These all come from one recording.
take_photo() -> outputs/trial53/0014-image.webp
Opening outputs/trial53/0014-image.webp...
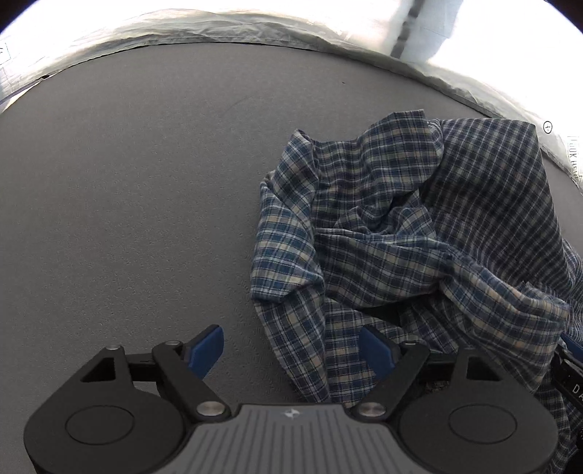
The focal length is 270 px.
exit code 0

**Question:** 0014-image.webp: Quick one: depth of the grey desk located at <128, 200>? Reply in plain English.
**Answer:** 178 millimeters.

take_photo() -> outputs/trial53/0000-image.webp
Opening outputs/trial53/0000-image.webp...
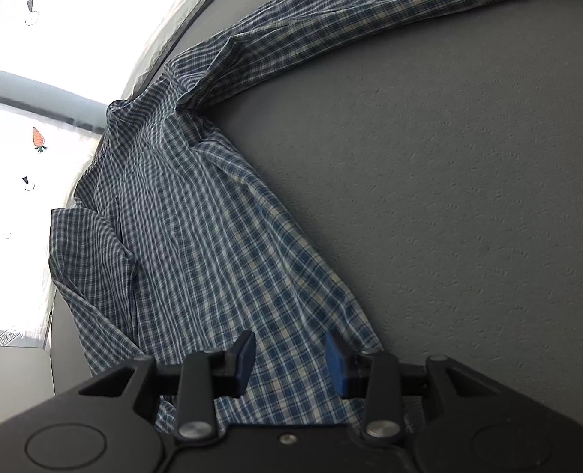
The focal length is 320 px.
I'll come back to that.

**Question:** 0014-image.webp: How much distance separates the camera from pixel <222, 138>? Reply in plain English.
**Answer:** I'd estimate 208 millimeters.

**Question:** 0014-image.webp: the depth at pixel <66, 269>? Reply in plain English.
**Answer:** Close to 153 millimeters.

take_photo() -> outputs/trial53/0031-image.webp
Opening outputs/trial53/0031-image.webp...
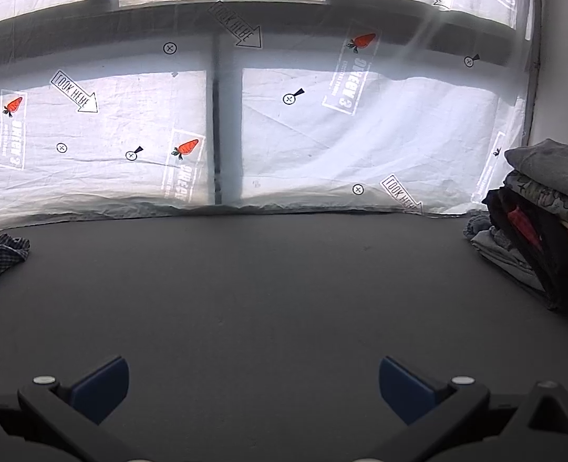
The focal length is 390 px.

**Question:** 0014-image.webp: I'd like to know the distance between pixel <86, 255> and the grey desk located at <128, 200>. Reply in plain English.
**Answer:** approx 52 millimeters

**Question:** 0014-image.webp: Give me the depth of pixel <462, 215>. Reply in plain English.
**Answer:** The camera is 196 millimeters from pixel <462, 215>.

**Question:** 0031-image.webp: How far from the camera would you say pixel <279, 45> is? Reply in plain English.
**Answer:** The depth is 756 millimeters.

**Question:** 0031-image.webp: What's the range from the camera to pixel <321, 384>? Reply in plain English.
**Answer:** Its depth is about 447 millimeters.

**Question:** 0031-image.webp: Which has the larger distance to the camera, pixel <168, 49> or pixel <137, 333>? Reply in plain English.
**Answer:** I'd go with pixel <168, 49>.

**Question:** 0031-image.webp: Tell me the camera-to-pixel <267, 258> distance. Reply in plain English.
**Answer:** Its depth is about 721 millimeters.

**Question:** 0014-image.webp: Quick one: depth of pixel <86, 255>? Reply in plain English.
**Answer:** It's about 160 millimeters away.

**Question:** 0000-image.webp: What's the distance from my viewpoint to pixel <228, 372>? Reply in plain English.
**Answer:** Looks like 85 millimeters.

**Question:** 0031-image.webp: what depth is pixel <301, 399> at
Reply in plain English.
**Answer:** Around 426 millimeters.

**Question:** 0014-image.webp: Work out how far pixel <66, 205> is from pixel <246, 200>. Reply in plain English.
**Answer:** Roughly 162 millimeters in a straight line.

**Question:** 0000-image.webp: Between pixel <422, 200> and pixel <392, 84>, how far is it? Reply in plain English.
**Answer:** Around 74 millimeters, point to point.

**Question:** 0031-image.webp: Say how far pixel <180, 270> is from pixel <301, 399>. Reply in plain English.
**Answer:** Estimated: 343 millimeters.

